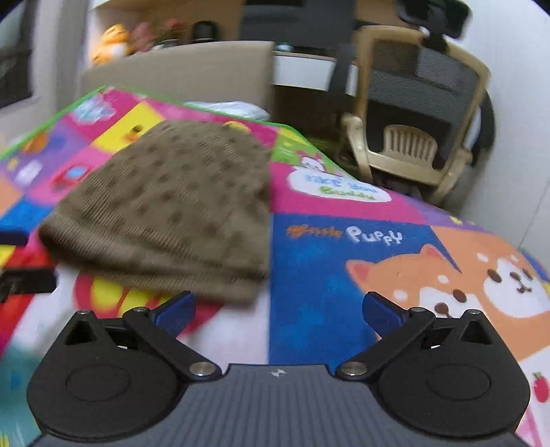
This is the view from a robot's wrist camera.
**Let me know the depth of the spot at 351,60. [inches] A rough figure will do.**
26 in.

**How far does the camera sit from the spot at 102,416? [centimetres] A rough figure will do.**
3 cm.

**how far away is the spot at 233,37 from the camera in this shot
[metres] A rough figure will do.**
1.34 m.

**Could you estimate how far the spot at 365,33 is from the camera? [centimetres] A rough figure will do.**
57 cm.

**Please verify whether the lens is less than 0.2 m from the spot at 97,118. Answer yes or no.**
No.

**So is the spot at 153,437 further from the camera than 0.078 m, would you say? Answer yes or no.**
No.

